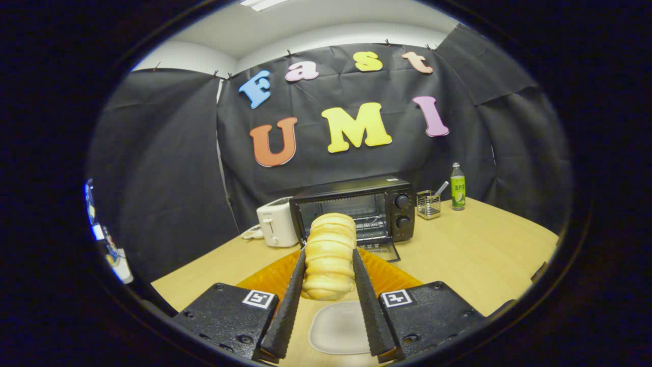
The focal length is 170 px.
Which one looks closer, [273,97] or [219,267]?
[219,267]

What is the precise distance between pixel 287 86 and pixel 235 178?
78.0 centimetres

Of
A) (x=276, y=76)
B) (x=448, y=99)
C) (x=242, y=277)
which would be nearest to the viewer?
(x=242, y=277)

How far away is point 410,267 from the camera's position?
298 millimetres

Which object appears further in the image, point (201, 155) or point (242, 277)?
point (201, 155)

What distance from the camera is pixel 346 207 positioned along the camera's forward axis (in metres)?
0.629

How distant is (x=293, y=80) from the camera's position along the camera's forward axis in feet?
2.873

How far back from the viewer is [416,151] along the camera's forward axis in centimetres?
76.4

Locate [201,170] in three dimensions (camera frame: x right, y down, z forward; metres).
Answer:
(-0.747, -0.134, 0.759)

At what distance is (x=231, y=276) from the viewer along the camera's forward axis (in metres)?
0.331

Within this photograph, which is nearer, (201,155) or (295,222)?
(295,222)

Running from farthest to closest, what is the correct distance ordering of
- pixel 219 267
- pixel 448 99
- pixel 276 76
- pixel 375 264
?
pixel 276 76
pixel 448 99
pixel 219 267
pixel 375 264

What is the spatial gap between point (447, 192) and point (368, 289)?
938 mm

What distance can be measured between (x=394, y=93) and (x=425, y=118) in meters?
0.261

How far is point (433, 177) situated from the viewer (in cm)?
76.6

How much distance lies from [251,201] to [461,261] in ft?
3.417

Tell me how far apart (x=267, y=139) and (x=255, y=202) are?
1.430ft

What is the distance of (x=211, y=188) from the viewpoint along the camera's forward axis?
2.652 ft

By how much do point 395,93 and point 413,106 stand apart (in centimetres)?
15.0

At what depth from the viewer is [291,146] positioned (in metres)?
0.880

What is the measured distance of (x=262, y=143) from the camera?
0.906 m

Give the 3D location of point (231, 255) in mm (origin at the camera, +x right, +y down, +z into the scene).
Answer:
(-341, 257, 461)

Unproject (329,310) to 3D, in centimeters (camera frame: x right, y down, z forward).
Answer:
(-0.1, 23.3, 21.2)
